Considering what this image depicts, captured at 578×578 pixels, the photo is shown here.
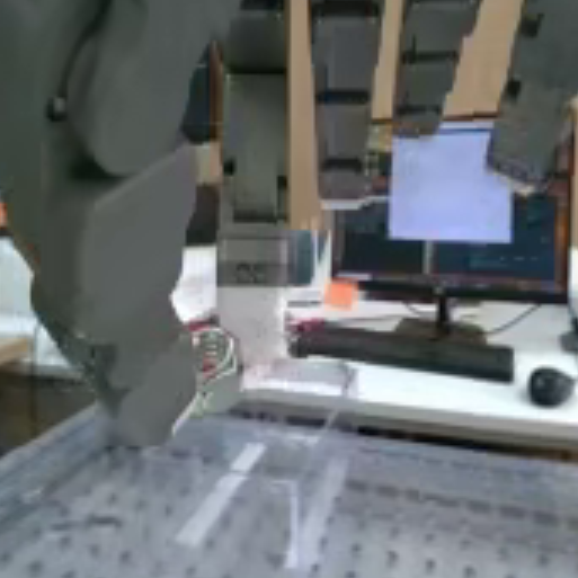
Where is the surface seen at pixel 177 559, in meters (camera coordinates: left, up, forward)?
(0.072, -0.132, 0.305)

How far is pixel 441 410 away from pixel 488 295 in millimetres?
388

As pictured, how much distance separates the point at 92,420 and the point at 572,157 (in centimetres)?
98.2

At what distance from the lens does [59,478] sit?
394mm

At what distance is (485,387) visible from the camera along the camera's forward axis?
2.615 feet

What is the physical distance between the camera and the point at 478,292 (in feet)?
3.348

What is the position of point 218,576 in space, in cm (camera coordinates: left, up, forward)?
(4.4, -13.5, 29.1)

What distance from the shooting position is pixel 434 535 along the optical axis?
32.7 centimetres

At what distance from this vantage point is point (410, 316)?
124.7cm

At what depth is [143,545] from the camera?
1.052ft

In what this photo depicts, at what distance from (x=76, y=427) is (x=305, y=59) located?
103.47 inches

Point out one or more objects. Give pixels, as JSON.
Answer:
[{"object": "larger nut", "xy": [218, 359]}]

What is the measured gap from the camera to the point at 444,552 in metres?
0.312

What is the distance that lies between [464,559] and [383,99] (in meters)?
2.645

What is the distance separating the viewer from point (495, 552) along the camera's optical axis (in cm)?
31.0

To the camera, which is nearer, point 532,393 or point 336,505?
point 336,505

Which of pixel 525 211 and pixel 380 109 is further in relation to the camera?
pixel 380 109

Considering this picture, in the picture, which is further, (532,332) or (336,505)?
(532,332)
